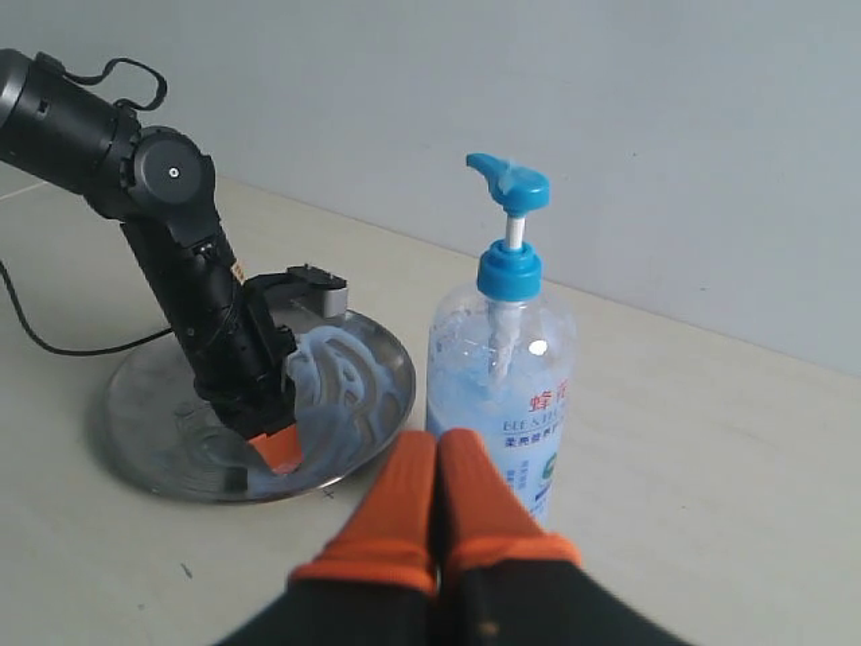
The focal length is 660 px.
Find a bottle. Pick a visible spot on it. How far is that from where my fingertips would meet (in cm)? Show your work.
Where the fingertips would meet: at (437, 483), depth ≈ 12.0 cm
Bottle: at (506, 390), depth ≈ 37.1 cm
Forward = object depth - fingertip depth = 37.1 - 12.0 = 25.1 cm
Right of the fingertips ≈ 4.2 cm
Down from the fingertips ≈ 1.9 cm
Straight-line distance = sqrt(forward^2 + right^2 + down^2) = sqrt(25.1^2 + 4.2^2 + 1.9^2) = 25.5 cm
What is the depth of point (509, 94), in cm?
69.4
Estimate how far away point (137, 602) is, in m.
0.425
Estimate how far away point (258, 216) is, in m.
0.893
